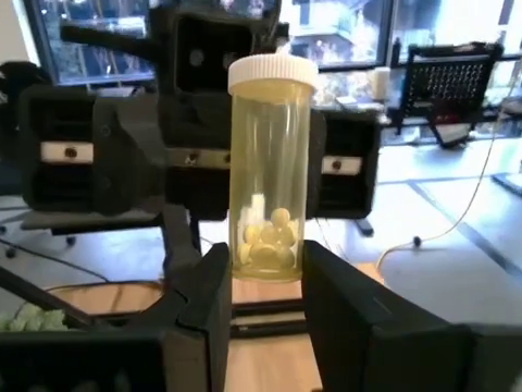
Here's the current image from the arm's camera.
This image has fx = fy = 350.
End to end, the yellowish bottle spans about 6 cm.
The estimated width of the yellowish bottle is 2 cm.
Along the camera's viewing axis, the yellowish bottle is 10 cm out.
